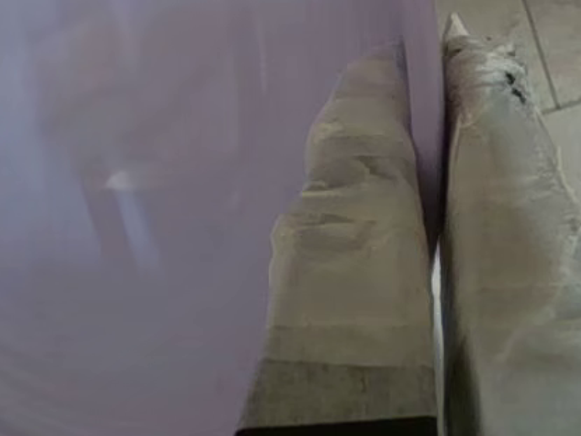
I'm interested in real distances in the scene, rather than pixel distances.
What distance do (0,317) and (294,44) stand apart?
0.310 ft

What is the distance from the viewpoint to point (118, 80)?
0.590ft

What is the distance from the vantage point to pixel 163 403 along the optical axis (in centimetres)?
18.7

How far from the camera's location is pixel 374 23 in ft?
0.477

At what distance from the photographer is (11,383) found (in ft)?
0.666

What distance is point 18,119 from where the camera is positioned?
7.60 inches

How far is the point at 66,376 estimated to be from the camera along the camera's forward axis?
7.82 inches

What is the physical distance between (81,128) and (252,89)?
43mm

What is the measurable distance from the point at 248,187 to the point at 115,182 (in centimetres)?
3.2

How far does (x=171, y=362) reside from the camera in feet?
0.616

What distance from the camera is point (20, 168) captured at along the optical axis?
19.7cm

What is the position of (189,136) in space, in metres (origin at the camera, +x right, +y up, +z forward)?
(-0.019, 0.016, 0.177)

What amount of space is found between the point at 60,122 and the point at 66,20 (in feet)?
0.072

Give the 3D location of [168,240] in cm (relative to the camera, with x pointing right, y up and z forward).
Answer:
(-2.4, -0.4, 18.6)

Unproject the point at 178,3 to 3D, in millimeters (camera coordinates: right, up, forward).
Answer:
(-21, 40, 166)

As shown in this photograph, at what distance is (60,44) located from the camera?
0.598ft
